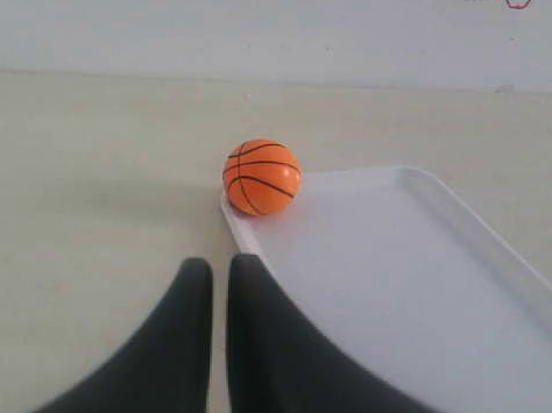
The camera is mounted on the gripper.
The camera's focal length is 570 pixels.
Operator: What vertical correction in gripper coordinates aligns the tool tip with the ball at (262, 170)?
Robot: 75mm down.
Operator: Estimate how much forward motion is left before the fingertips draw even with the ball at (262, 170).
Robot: 291mm.
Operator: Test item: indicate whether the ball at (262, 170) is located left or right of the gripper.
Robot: Right.
